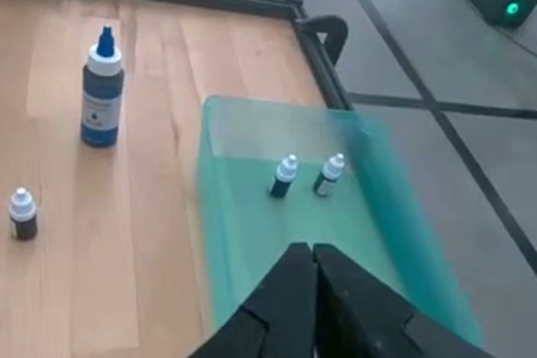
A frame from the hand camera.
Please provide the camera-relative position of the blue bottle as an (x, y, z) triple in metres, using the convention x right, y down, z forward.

[-0.129, -0.089, 0.435]

